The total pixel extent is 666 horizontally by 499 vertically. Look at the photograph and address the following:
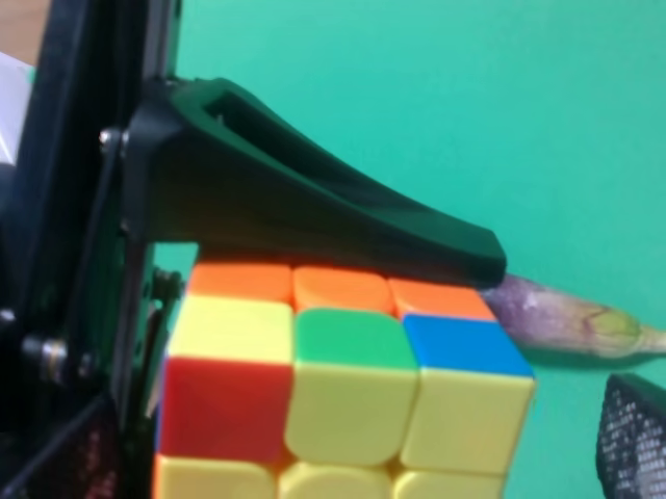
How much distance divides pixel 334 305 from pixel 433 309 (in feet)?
0.06

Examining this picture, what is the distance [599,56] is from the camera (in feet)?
1.19

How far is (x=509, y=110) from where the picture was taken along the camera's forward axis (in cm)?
38.2

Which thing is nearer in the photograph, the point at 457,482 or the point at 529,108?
the point at 457,482

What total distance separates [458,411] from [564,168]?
0.29 m

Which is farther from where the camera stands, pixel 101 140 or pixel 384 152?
pixel 384 152

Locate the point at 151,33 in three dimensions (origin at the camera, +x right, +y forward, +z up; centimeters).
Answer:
(-3.4, 11.9, 4.1)

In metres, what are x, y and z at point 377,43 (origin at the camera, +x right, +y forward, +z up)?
(0.032, 0.432, 0.144)

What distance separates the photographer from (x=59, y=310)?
0.384ft

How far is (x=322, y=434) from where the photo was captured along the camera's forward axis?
0.10 m

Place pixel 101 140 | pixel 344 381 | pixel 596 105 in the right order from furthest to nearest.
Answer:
1. pixel 596 105
2. pixel 101 140
3. pixel 344 381

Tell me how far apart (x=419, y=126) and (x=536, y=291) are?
0.14 meters

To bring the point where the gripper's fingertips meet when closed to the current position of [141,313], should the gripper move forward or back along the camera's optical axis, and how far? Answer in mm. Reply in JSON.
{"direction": "forward", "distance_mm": 19}

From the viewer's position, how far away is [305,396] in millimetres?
96

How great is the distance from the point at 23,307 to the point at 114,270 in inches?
0.85

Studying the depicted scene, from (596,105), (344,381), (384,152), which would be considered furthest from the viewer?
(384,152)

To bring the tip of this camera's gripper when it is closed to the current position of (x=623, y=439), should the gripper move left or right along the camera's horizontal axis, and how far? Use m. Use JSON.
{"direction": "right", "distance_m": 0.048}

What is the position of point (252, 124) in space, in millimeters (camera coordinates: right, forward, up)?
(-18, 144, 30)

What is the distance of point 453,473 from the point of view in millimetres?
104

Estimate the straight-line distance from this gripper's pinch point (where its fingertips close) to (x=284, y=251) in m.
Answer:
0.03

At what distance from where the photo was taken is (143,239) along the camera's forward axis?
4.55 inches

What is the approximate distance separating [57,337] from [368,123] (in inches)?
13.19

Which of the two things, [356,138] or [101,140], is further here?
[356,138]

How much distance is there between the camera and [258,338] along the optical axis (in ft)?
0.32

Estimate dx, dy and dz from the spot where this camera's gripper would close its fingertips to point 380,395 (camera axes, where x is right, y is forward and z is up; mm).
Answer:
(3, -23, 9)

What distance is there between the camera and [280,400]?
96 millimetres
